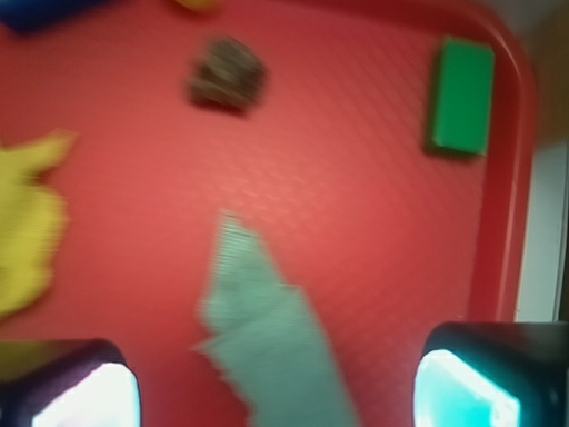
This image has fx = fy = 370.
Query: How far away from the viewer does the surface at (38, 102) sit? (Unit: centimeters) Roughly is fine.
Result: approximately 17 centimeters
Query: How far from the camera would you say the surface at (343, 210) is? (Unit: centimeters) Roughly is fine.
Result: approximately 19 centimeters
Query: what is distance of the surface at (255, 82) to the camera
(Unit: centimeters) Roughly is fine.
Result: approximately 18 centimeters
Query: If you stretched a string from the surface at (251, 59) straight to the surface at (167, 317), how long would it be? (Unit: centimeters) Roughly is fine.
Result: approximately 13 centimeters
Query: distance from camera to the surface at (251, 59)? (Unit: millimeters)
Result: approximately 177 millimeters
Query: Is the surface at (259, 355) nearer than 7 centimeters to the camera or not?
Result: no
